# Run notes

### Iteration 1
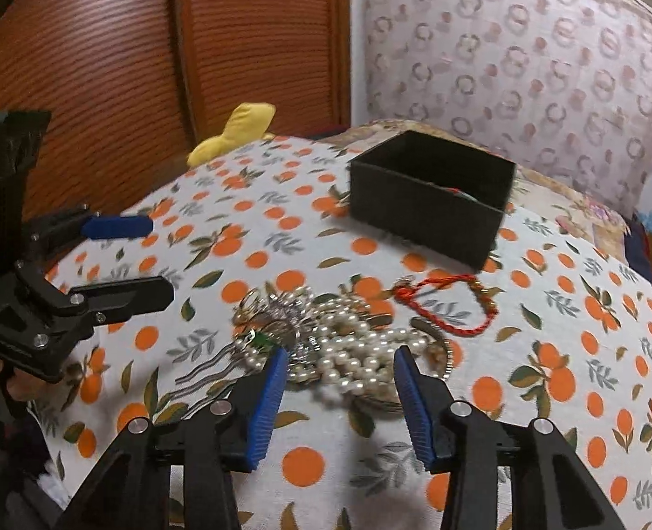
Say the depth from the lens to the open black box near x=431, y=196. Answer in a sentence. The open black box near x=431, y=196 sits about 195 mm away.
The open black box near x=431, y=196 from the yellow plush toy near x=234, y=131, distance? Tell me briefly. Straight line: 518 mm.
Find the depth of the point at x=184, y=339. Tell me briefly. Around 174 mm.

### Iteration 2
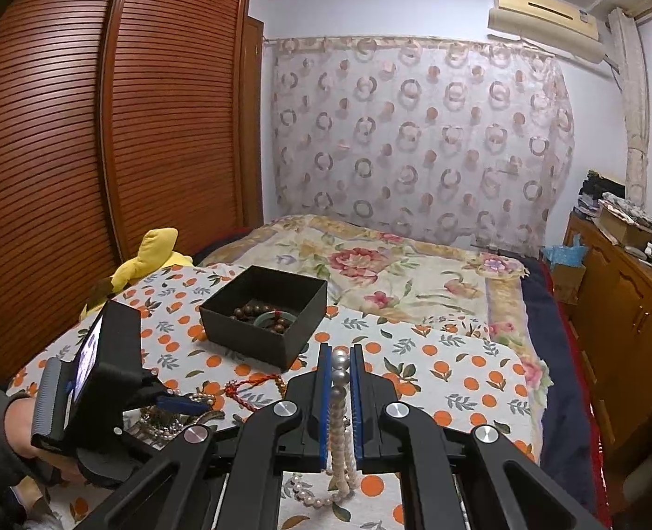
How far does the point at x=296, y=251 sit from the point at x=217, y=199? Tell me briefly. About 461 mm, straight-line.
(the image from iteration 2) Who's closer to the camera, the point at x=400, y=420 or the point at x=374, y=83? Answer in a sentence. The nearer one is the point at x=400, y=420.
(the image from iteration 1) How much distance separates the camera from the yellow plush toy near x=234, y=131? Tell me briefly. Roughly 560 mm from the viewpoint.

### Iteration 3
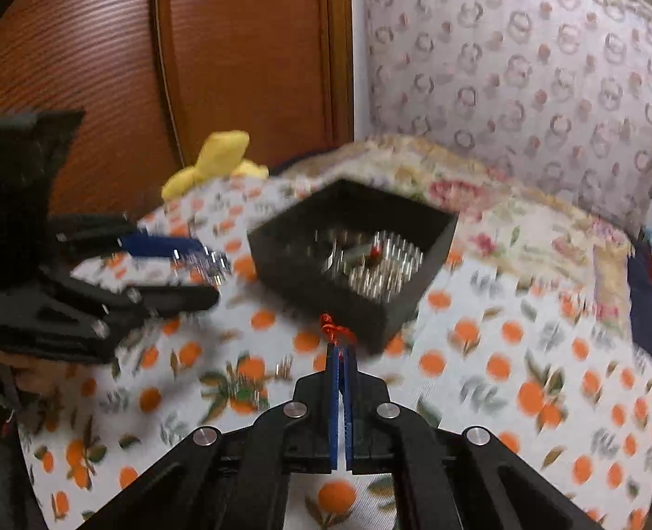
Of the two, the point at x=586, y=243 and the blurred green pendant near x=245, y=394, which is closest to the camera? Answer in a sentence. The closer one is the blurred green pendant near x=245, y=394.
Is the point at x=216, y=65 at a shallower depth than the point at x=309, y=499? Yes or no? No
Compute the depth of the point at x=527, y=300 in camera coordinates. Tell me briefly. Around 217 mm.
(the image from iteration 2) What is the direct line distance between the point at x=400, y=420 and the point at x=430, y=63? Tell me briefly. 2191 mm or so.

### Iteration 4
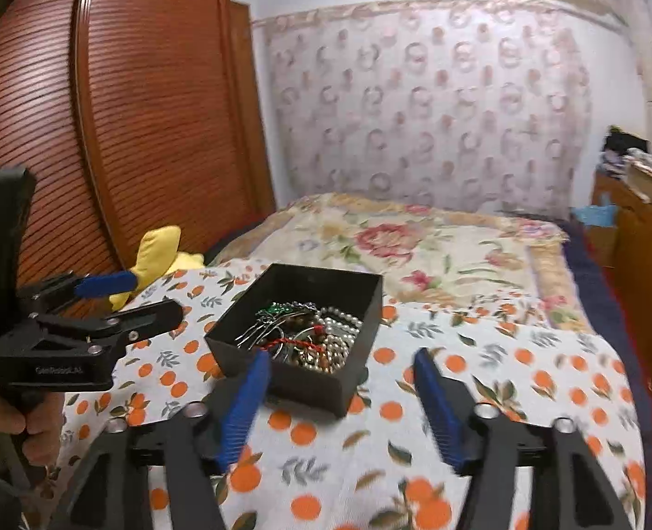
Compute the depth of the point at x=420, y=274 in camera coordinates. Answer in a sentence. The depth is 849 mm.
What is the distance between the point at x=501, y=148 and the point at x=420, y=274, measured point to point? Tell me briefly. Estimated: 1358 mm.
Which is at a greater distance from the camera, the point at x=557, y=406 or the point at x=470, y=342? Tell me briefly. Farther: the point at x=470, y=342
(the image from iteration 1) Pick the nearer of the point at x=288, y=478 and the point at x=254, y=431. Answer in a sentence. That's the point at x=254, y=431.
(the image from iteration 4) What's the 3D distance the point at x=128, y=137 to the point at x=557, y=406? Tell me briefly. Close to 1124 mm.
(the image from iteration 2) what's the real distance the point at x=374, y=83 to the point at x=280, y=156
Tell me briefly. Looks like 976 mm.
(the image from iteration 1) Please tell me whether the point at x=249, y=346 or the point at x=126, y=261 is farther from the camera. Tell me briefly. Farther: the point at x=126, y=261
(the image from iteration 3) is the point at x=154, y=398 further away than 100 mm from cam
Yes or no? Yes
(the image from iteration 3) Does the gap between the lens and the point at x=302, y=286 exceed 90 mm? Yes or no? Yes
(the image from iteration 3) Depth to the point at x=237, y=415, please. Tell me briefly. Depth: 165 mm.
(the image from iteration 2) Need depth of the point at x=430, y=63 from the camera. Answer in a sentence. I'd estimate 1543 mm.
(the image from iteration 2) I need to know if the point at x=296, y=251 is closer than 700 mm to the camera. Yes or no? No
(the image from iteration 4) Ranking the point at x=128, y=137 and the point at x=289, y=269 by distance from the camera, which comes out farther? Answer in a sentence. The farther one is the point at x=128, y=137.
